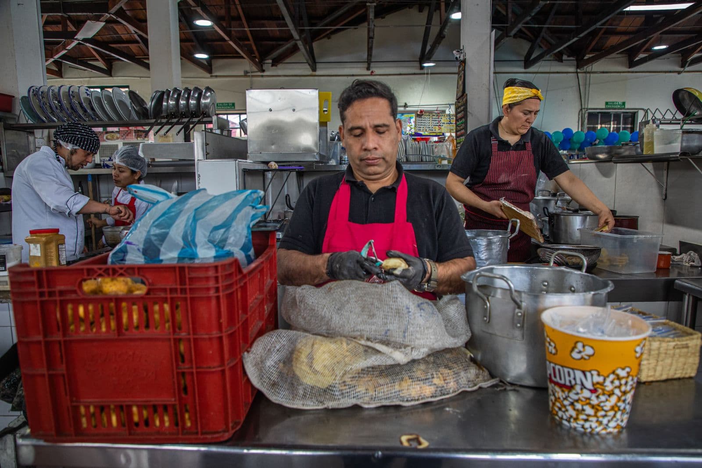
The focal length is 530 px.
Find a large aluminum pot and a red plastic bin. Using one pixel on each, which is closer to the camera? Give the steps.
Large aluminum pot: at (520, 315), depth ≈ 104.4 cm
Red plastic bin: at (142, 347), depth ≈ 90.6 cm
Compare the depths: 90.6 < 104.4
Answer: red plastic bin
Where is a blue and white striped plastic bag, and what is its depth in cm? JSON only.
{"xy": [191, 227], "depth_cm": 100.2}
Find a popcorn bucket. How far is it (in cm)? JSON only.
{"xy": [592, 366], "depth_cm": 88.5}
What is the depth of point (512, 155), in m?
2.647
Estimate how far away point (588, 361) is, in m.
0.885
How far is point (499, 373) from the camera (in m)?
1.142
